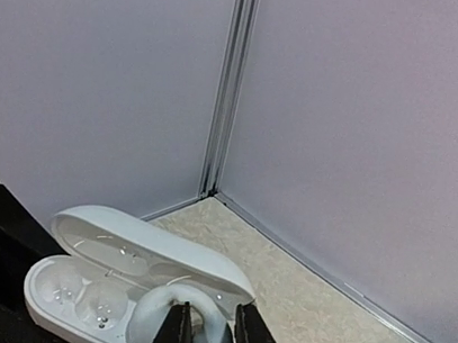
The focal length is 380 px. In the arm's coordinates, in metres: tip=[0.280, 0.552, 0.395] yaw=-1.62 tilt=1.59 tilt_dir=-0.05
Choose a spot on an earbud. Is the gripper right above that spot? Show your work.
Earbud: at (214, 339)
Going straight down, the gripper lands at: (212, 321)
Gap right in the picture ~ 0.000 m
Gap up in the picture ~ -0.005 m
Picture right, in the arm's axes = (cos(yaw), sin(yaw)) = (cos(-1.62), sin(-1.62)) = (-0.049, -0.999)
Picture up, in the arm's axes = (-sin(yaw), cos(yaw)) = (0.999, -0.049)
Move = gap right * picture right + gap up * picture up = 0.000 * (-0.049, -0.999) + (-0.005) * (0.999, -0.049) = (-0.005, 0.000) m
New position = tip + move = (0.280, 0.552) + (-0.005, 0.000) = (0.275, 0.552) m
Distance to move = sqrt((-0.005)**2 + 0.000**2) = 0.005 m
Lined up (within 0.02 m)? 0.005 < 0.02, so yes
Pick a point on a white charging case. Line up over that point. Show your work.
White charging case: at (114, 247)
Going straight down, the gripper lands at: (212, 321)
Gap right in the picture ~ -0.030 m
Gap up in the picture ~ 0.019 m
Picture right, in the arm's axes = (cos(yaw), sin(yaw)) = (cos(-1.62), sin(-1.62)) = (-0.049, -0.999)
Picture up, in the arm's axes = (-sin(yaw), cos(yaw)) = (0.999, -0.049)
Move = gap right * picture right + gap up * picture up = -0.030 * (-0.049, -0.999) + 0.019 * (0.999, -0.049) = (0.020, 0.029) m
New position = tip + move = (0.280, 0.552) + (0.020, 0.029) = (0.300, 0.581) m
Distance to move = sqrt(0.020**2 + 0.029**2) = 0.035 m
Lined up to begin with (within 0.02 m)? 0.035 >= 0.02, so no
